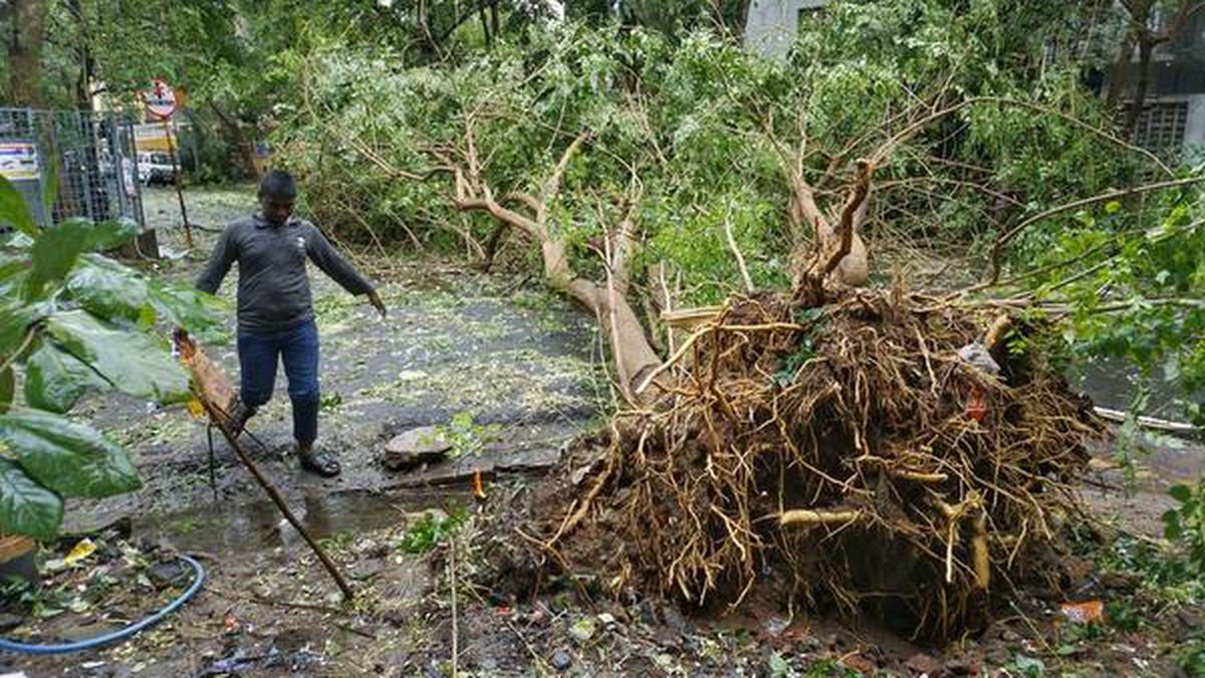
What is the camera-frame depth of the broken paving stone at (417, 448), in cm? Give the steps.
Edges: (382, 459), (450, 440)
Physical size parallel to the image plane ≈ 38.1 cm
Size in the image = √((450 − 382)² + (459 − 440)²) = 71 px
Focal length ≈ 850 px
Distance = focal length × physical size ÷ size in the image = 850 × 38.1 ÷ 71 = 456.1 cm
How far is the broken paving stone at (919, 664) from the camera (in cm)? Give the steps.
Edges: (903, 665), (940, 665)
Physical size parallel to the image plane ≈ 12.8 cm
Size in the image = 940 − 903 = 37 px
Distance = focal length × physical size ÷ size in the image = 850 × 12.8 ÷ 37 = 294.1 cm
